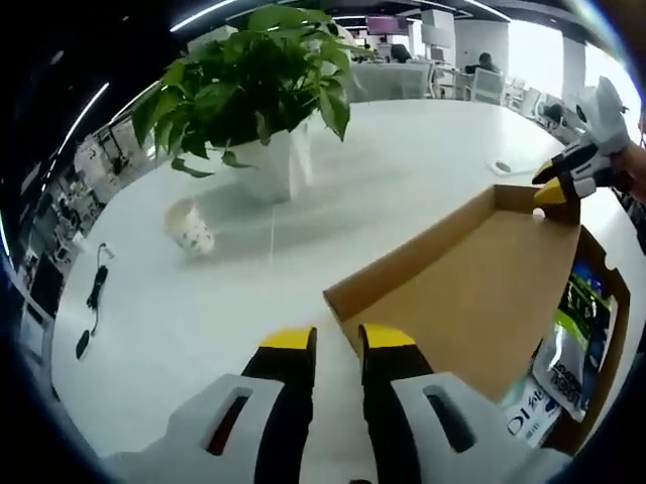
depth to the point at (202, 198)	428 mm.
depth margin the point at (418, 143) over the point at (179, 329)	229 mm.
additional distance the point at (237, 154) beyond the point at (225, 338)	42 mm.
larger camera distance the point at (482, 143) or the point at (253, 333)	The point at (482, 143).
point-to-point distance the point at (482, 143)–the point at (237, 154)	578 mm.
